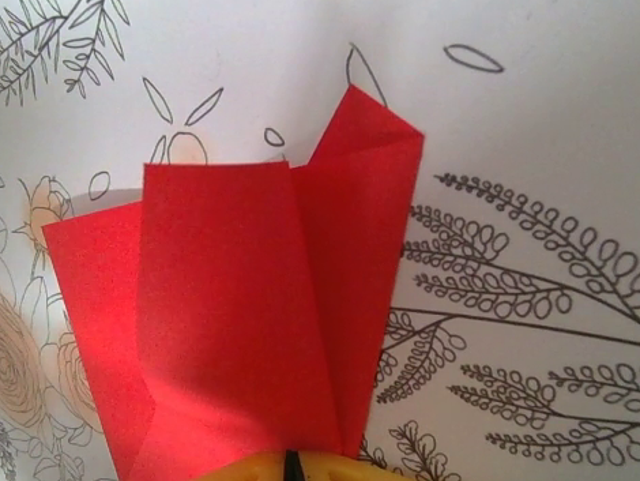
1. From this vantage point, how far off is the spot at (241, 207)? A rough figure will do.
around 8 centimeters
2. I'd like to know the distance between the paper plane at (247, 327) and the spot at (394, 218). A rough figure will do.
around 3 centimeters
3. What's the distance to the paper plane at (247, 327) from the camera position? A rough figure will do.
around 8 centimeters
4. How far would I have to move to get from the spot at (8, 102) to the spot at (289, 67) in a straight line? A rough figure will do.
around 8 centimeters
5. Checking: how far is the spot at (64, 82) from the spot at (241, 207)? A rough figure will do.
around 5 centimeters
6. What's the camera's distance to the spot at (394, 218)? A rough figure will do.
around 7 centimeters
